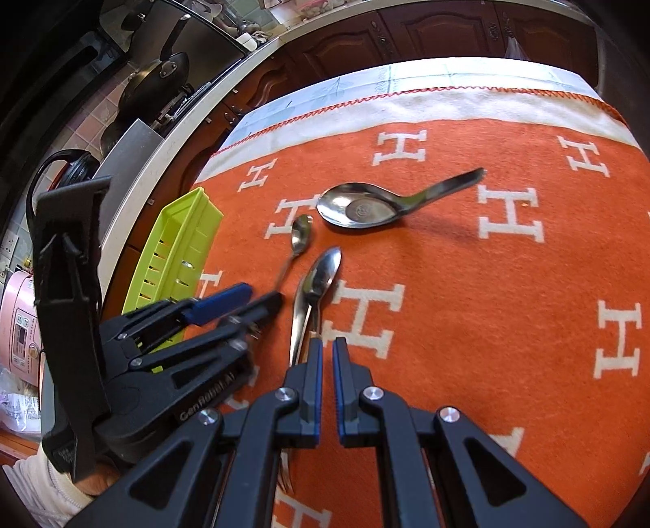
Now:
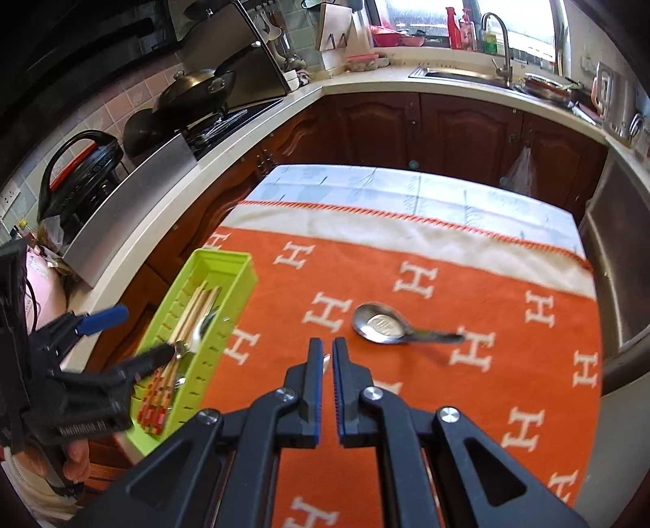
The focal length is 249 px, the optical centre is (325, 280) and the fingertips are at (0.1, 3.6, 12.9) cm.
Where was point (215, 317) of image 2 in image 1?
[178, 269]
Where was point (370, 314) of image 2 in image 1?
[345, 202]
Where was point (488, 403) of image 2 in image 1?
[558, 296]
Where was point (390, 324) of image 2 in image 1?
[374, 207]
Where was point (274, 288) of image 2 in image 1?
[238, 215]
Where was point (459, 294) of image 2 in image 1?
[464, 149]
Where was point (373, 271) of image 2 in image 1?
[343, 155]
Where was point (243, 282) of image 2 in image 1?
[208, 222]
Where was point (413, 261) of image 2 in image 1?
[392, 129]
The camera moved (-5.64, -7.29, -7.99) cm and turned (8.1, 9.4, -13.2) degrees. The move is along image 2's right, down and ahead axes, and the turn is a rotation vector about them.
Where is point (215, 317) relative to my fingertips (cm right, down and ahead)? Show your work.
Match in image 1: (178, 269)
Lens distortion: too large to triangulate
Estimated depth: about 26.5 cm
Right of the camera: about -12.7 cm
Down from the camera: about 4.4 cm
From the fingertips = (right, down, depth) - fingertips = (-12.7, 4.4, 26.5) - (0.1, 3.6, 12.9) = (-12.8, 0.8, 13.6) cm
Between the fingers? no
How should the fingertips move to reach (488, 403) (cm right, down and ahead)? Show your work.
Match in image 1: (558, 296)
Lens distortion: too large to triangulate
Estimated depth: about 18.8 cm
Right of the camera: about 16.4 cm
Down from the camera: about 12.4 cm
From the fingertips = (right, down, depth) - fingertips = (16.4, 12.4, 18.8) - (0.1, 3.6, 12.9) = (16.3, 8.8, 5.9) cm
Between the fingers? no
